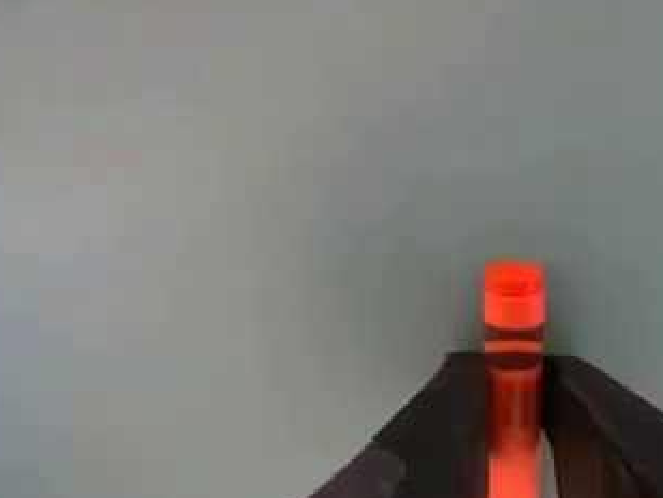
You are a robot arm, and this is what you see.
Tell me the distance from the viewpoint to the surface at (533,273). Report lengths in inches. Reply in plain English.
Looking through the camera, the surface at (533,273) is about 3.7 in away.
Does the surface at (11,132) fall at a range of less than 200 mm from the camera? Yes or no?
yes
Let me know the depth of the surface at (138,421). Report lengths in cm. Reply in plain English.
From the viewpoint of this photo, the surface at (138,421) is 12.0 cm away.
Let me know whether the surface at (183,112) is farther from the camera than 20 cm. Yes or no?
no
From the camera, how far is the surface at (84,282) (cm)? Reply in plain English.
In this image, the depth of the surface at (84,282) is roughly 11.5 cm.
